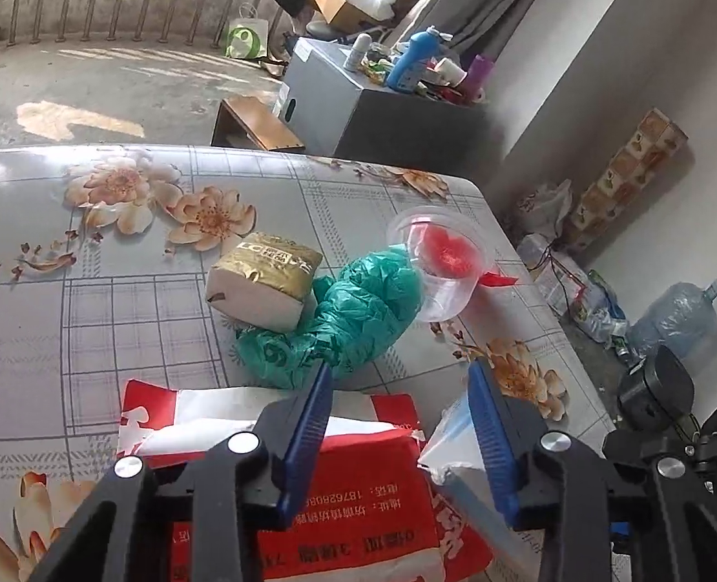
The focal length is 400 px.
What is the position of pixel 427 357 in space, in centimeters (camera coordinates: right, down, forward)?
(5.0, 4.9, 28.4)

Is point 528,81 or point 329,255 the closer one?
point 329,255

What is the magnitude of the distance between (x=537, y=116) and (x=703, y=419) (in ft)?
4.900

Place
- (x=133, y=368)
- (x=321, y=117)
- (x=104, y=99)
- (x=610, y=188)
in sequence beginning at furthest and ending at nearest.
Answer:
(x=610, y=188) → (x=104, y=99) → (x=321, y=117) → (x=133, y=368)

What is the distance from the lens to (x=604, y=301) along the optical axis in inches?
53.25

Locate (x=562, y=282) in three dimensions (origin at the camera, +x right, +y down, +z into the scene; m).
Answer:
(0.731, -0.026, 1.296)

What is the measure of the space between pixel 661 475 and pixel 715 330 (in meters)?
1.597

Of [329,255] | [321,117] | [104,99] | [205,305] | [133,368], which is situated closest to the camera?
[133,368]

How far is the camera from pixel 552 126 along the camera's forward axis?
1.229m

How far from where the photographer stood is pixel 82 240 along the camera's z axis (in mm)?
225

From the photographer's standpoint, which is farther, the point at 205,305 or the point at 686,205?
the point at 686,205

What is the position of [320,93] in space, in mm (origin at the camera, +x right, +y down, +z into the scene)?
(-115, -528, 971)

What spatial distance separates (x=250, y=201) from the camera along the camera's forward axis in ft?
1.029

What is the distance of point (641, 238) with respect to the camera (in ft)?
4.582

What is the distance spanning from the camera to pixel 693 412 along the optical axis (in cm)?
122.6

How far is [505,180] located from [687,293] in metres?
0.843

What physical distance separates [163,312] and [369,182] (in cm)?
25.1

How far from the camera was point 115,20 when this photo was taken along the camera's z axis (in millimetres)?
1393

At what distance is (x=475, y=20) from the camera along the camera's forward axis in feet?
3.795

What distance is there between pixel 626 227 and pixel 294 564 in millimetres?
1838

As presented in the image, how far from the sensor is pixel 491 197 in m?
1.419

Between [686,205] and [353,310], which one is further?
[686,205]

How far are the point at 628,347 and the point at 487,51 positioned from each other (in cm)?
127.2
